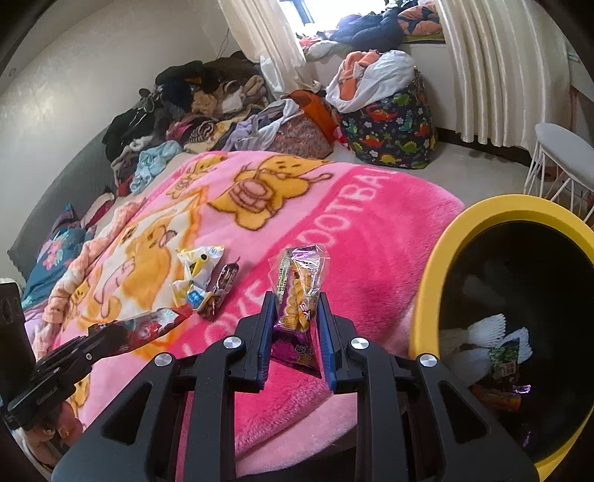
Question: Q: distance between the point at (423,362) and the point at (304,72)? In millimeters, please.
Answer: 1841 mm.

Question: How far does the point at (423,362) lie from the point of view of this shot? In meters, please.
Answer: 0.062 m.

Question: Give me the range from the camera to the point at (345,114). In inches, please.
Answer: 39.5 in.

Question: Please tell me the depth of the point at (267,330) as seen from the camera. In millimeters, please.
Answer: 90 mm.

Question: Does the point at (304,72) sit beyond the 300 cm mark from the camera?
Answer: No.

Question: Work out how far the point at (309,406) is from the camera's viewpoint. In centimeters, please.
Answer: 14.4 cm.

